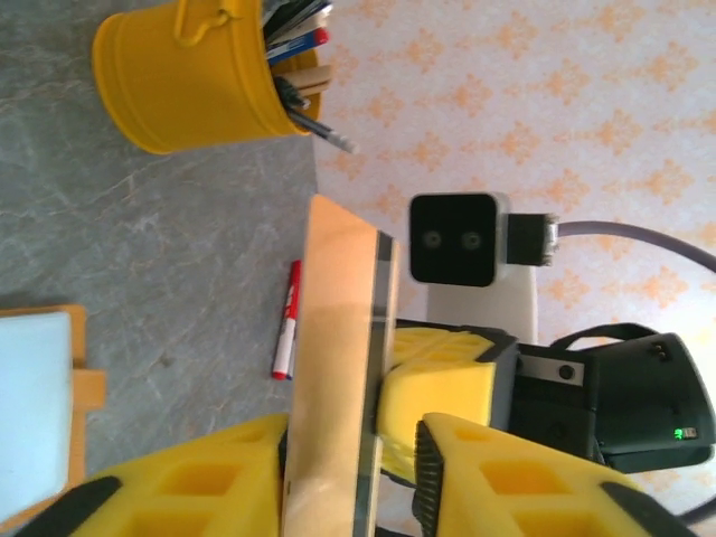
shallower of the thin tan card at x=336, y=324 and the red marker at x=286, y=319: the thin tan card
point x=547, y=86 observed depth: 577 mm
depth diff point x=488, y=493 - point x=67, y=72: -190 mm
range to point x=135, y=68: 259 mm
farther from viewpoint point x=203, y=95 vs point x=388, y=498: point x=388, y=498
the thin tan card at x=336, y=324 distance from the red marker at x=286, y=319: 426 mm
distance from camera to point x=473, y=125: 611 mm
